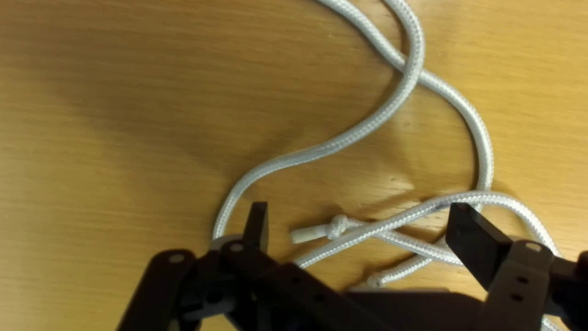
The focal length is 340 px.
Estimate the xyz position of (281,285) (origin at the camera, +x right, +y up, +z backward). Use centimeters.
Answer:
(-0.4, -3.1, -8.8)

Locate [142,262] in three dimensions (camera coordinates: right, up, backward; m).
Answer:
(-0.091, -0.056, -0.199)

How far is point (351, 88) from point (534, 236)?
127 millimetres

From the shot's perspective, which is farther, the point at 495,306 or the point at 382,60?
the point at 382,60

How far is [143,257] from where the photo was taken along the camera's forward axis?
198 mm

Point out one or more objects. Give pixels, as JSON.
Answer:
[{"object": "rope", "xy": [410, 73]}]

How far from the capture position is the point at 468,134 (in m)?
0.165

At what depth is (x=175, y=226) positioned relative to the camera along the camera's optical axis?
0.190 m

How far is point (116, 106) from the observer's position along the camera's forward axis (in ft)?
0.549

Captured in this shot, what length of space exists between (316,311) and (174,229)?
13.3cm

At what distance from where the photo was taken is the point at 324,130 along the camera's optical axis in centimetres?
16.7

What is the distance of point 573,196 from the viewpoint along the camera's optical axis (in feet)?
0.570

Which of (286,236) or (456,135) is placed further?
(286,236)

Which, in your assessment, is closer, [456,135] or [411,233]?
[456,135]

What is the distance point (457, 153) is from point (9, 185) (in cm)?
23.9

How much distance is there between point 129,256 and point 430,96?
0.613ft

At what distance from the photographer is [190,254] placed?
0.361 feet

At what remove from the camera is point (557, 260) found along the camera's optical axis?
11.6cm
